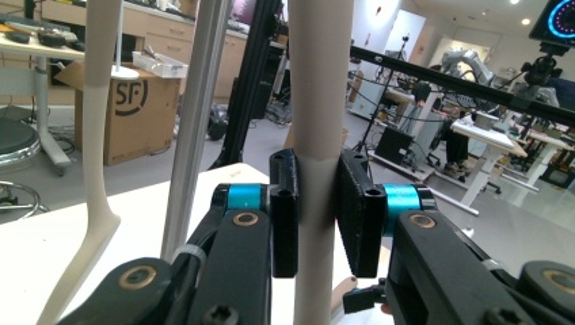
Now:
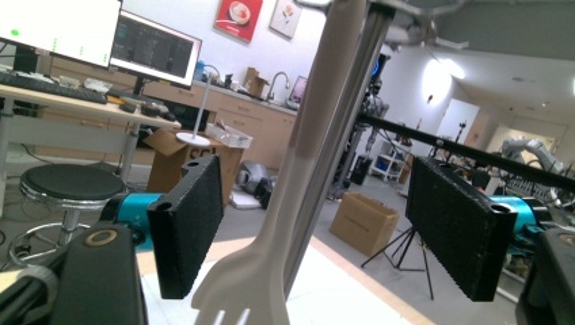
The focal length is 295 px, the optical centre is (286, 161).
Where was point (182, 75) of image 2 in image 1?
out of view
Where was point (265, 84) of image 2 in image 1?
[198, 0]
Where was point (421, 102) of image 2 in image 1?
[369, 15]
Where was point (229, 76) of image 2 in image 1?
out of view
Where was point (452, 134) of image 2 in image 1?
[398, 48]
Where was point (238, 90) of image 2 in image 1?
[166, 8]
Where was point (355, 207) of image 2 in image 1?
hidden
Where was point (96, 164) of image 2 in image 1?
[3, 110]
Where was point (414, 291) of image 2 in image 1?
hidden
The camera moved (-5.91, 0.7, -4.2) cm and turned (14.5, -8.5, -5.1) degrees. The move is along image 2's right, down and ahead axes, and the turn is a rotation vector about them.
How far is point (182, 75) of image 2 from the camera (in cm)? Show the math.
In image 1: out of view, so can't triangulate
Depth ≈ 180.9 cm
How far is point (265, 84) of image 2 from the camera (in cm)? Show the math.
In image 1: (198, 0)
Lens distortion: small
Corrected for the turn = (198, 0) rotated by (-14.5, 8.5, 5.1) degrees = (260, 85)
Disparity in x = 260 − 265 = -5 px, too small to triangulate
Depth ≈ 336.2 cm
